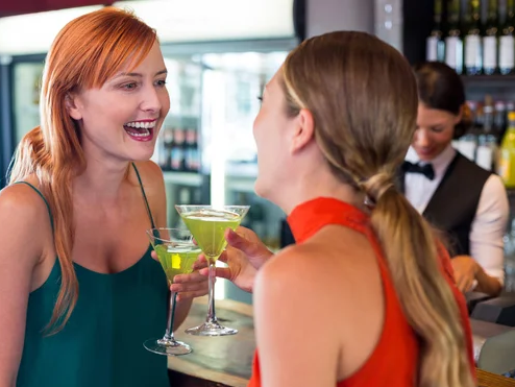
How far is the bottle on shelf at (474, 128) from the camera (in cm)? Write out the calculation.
Edge pixels: (474, 100), (464, 156)
Real size ≈ 30.4 cm
Apparent size = √((474 − 464)² + (156 − 100)²) = 57 px
Focal length ≈ 760 px
Depth = focal length × real size / apparent size = 760 × 30.4 / 57 = 405.3 cm
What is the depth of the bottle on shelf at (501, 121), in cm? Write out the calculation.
Edge pixels: (501, 100), (500, 143)
Real size ≈ 23.3 cm
Apparent size = √((501 − 500)² + (143 − 100)²) = 43 px
Depth = focal length × real size / apparent size = 760 × 23.3 / 43 = 411.8 cm
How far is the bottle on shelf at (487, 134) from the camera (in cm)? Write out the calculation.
Edge pixels: (491, 98), (483, 168)
Real size ≈ 37.8 cm
Apparent size = √((491 − 483)² + (168 − 98)²) = 70 px
Depth = focal length × real size / apparent size = 760 × 37.8 / 70 = 410.4 cm
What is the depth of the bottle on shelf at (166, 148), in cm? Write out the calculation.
Edge pixels: (167, 127), (163, 170)
Real size ≈ 30.3 cm
Apparent size = √((167 − 163)² + (170 − 127)²) = 43 px
Depth = focal length × real size / apparent size = 760 × 30.3 / 43 = 535.5 cm
